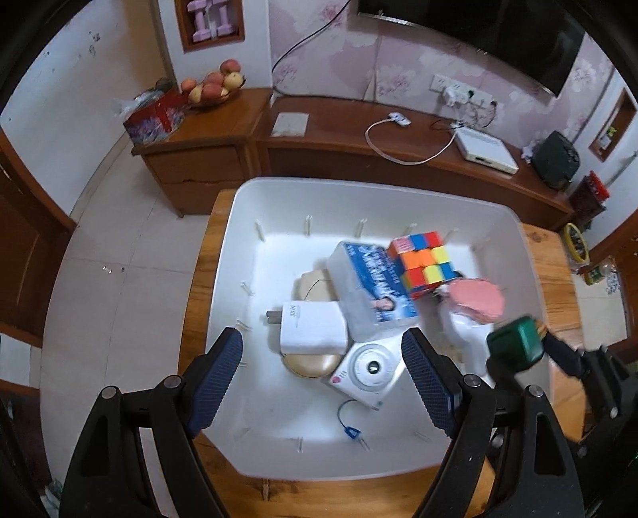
At what distance from the camera does pixel (226, 85) appear? Tell me briefly. The depth of pixel (226, 85) is 65.5 cm.
Straight-line distance, pixel (260, 355) to pixel (175, 110)? Tell me briefly. Taking depth into account, pixel (260, 355) and pixel (175, 110) are 84.8 cm apart.
Roughly how far is pixel (284, 466) from pixel (347, 128) in the actual scene? Tell me briefly. The vector from pixel (284, 466) to pixel (347, 128) has a length of 97.9 cm.
is pixel (260, 355) closer than 9 cm to the camera No.
Can you tell me which is farther away, pixel (221, 258) or pixel (127, 224)? Tell me briefly. In this photo, of pixel (221, 258) and pixel (127, 224), the more distant one is pixel (127, 224).
Please tell me whether pixel (347, 128) or pixel (175, 110) is farther from the camera. Tell me briefly. Of pixel (347, 128) and pixel (175, 110), the camera is farther from pixel (347, 128).
Quick one: depth of pixel (284, 466)? Tell me briefly. In this image, the depth of pixel (284, 466) is roughly 12.6 cm.
Roughly how far is pixel (226, 85) from pixel (127, 224) in the actual scene? Tell me briefly. Measured in 3D, the distance from pixel (226, 85) to pixel (127, 224) is 91.0 cm.
